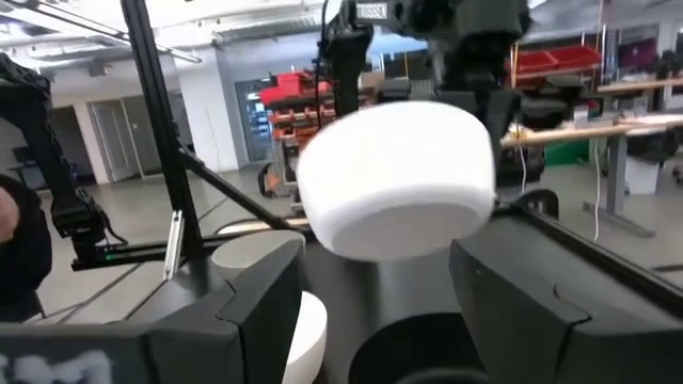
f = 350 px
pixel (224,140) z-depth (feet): 17.8
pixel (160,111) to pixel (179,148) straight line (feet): 0.3
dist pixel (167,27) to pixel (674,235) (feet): 20.2
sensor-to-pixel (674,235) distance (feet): 8.6
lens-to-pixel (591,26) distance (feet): 13.3
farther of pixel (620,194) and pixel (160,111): pixel (620,194)
